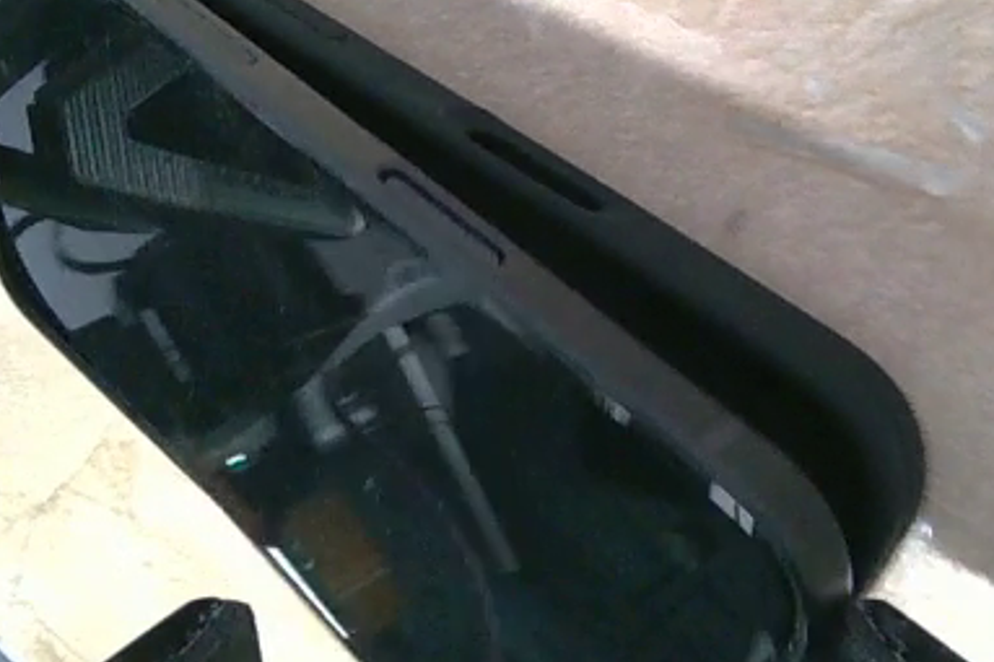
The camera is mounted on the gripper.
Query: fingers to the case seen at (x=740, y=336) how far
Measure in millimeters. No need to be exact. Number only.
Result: 37
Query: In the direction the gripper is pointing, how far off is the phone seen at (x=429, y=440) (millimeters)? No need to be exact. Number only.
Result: 21
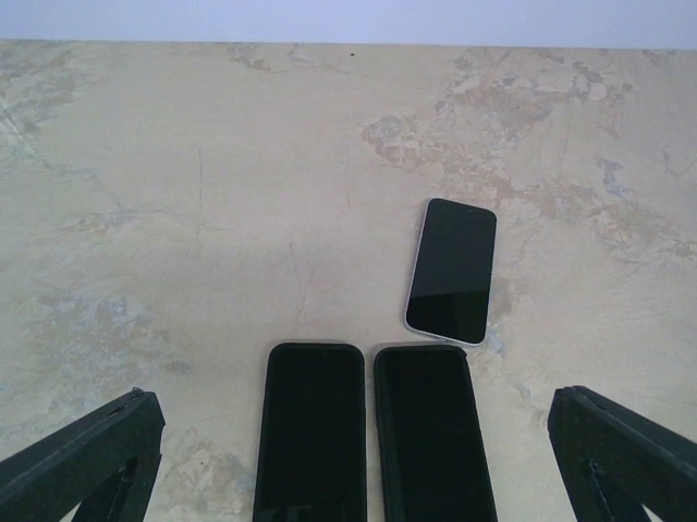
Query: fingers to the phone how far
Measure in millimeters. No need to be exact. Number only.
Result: 310
